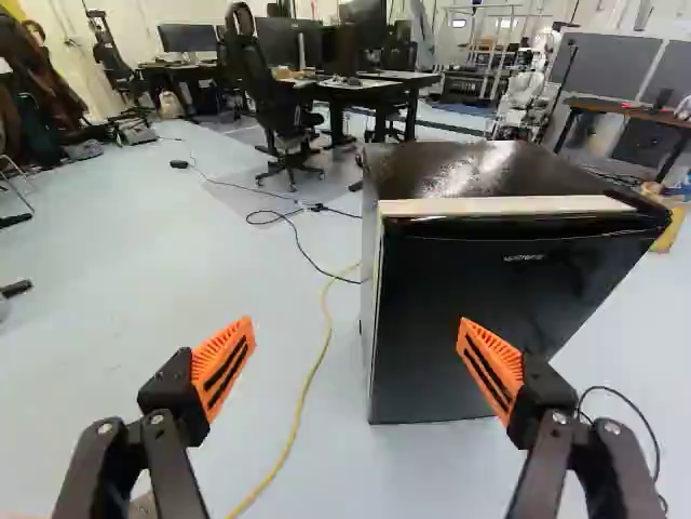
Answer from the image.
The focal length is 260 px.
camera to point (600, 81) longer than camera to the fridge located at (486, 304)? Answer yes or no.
yes

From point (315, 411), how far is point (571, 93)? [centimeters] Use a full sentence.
The direct distance between point (315, 411) and point (571, 93) works out to 362.2 centimeters.

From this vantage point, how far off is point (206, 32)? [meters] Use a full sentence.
The depth of point (206, 32) is 3.387 meters.

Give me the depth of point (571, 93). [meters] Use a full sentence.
The range from the camera to point (571, 93) is 2.522 meters.

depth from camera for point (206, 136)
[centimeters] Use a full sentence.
Point (206, 136) sits 370.7 centimeters from the camera.

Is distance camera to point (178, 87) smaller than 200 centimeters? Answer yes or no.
no

